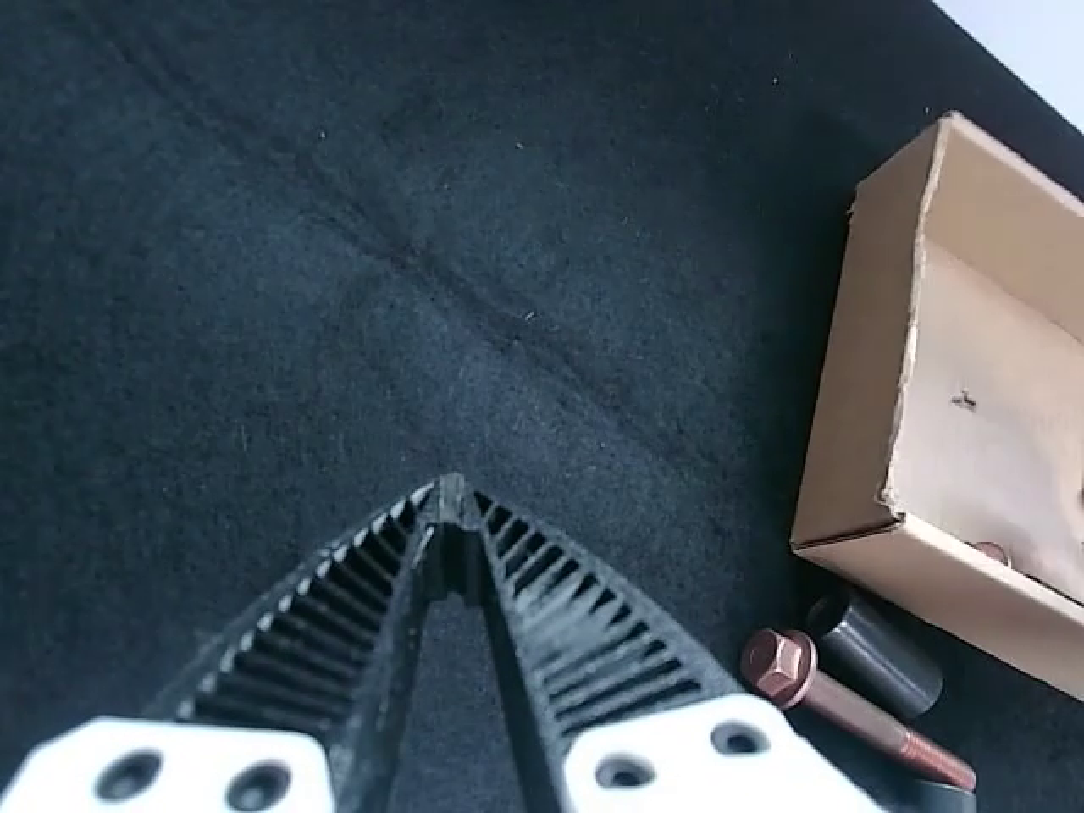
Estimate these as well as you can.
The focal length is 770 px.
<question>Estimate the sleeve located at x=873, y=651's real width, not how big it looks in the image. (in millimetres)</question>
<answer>19 mm.</answer>
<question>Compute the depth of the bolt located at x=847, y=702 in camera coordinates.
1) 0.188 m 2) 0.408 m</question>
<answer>1) 0.188 m</answer>
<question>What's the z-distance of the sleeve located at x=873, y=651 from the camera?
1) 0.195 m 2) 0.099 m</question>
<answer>1) 0.195 m</answer>
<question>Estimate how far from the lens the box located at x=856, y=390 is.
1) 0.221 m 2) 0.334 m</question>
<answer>1) 0.221 m</answer>
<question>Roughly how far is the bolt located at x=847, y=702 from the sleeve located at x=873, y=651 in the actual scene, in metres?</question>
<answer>0.015 m.</answer>
